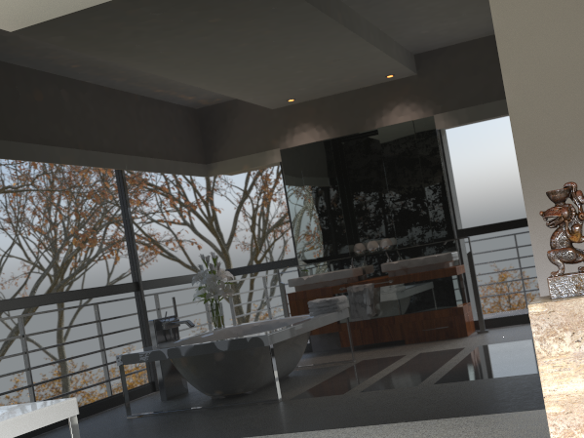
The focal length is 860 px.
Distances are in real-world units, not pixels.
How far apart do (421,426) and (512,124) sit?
5.49 feet

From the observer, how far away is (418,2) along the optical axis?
187 inches

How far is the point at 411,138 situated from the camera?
15.6ft

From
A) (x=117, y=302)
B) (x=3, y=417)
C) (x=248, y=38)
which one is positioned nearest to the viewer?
(x=3, y=417)

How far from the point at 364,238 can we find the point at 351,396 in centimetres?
90

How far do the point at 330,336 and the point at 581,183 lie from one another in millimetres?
1608

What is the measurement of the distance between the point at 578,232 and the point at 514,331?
1790mm

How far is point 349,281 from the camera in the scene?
16.0ft

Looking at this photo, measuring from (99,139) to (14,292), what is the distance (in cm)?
120

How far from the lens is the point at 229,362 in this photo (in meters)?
5.17

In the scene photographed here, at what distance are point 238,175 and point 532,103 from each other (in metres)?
1.73

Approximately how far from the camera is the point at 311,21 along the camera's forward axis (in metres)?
4.97

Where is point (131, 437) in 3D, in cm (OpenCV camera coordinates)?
(-101, 138, 542)

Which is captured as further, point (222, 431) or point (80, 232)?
point (80, 232)

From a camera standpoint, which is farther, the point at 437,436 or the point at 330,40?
the point at 330,40

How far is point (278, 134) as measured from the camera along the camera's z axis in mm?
5041

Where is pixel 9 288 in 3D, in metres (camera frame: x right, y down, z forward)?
(-1.88, 0.46, 5.76)

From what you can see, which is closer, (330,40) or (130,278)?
(330,40)

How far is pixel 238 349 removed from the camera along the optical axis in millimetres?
5142

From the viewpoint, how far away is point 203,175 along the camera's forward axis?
17.1 feet

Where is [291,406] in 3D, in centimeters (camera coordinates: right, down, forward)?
(-1, 109, 502)

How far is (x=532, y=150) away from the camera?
14.8ft

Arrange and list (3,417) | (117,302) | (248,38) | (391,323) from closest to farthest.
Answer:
(3,417), (391,323), (248,38), (117,302)
